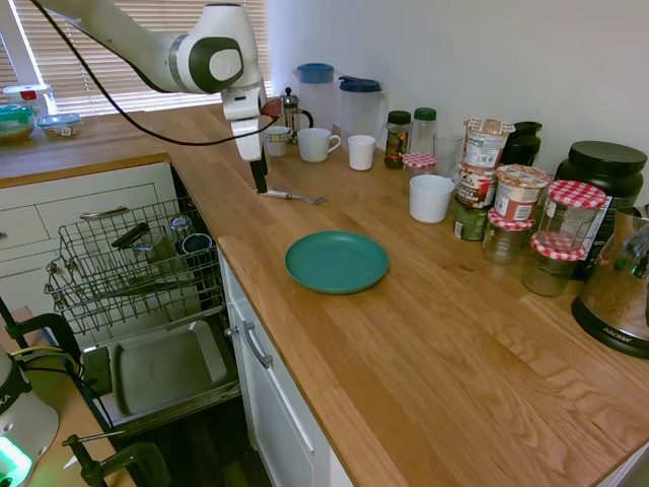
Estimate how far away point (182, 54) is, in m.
0.61
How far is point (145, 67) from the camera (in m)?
0.66
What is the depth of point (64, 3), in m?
0.46
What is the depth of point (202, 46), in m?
0.61
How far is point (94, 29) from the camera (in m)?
0.57
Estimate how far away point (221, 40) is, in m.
0.63
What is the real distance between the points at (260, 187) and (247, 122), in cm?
15.7
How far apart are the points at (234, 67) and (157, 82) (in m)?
0.14
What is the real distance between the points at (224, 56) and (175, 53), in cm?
7.5
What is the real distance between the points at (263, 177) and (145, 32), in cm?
31.8
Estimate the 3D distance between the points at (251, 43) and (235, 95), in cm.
9.5
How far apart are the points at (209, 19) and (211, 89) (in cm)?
11.1
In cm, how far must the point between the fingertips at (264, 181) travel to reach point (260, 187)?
5.1
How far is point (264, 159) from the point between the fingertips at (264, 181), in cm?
5.2
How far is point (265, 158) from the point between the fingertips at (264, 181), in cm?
5.4
